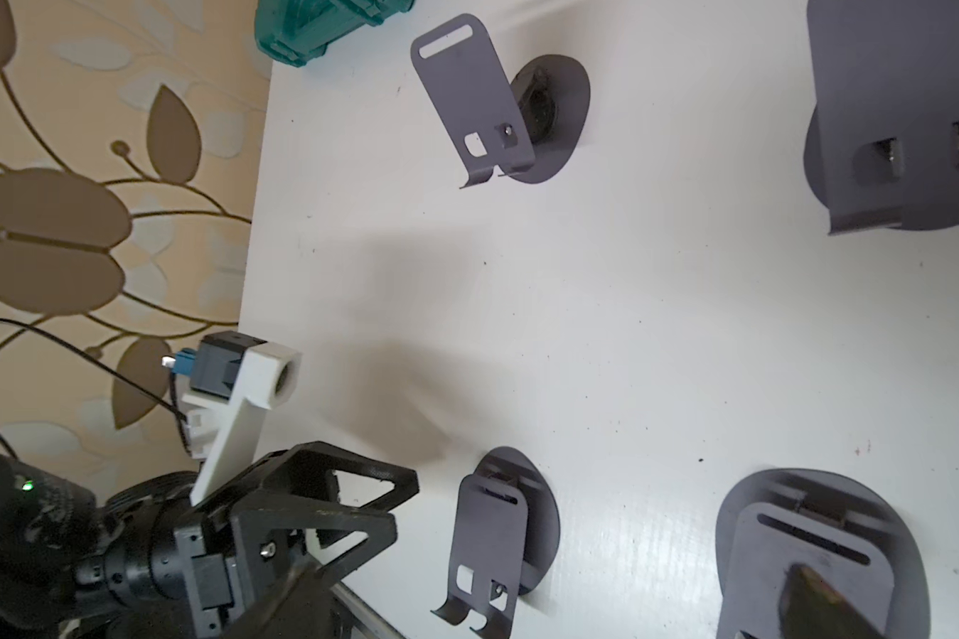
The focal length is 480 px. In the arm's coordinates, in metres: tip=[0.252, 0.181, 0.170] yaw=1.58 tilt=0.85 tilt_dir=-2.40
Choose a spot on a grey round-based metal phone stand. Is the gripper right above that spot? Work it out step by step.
Grey round-based metal phone stand: at (506, 527)
Going straight down, the gripper lands at: (763, 483)
Error right in the picture: about -0.147 m
Error up in the picture: about -0.039 m
Picture right, in the arm's axes = (cos(yaw), sin(yaw)) = (cos(1.58), sin(1.58)) = (-0.009, 1.000)
Picture up, in the arm's axes = (-sin(yaw), cos(yaw)) = (-1.000, -0.009)
Move = error right * picture right + error up * picture up = -0.147 * (-0.009, 1.000) + (-0.039) * (-1.000, -0.009) = (0.040, -0.147) m
New position = tip + move = (0.252, 0.181) + (0.040, -0.147) = (0.292, 0.034) m
Length of the move = sqrt(0.040^2 + (-0.147)^2) = 0.152 m
Lined up (within 0.02 m)? 0.152 >= 0.02, so no
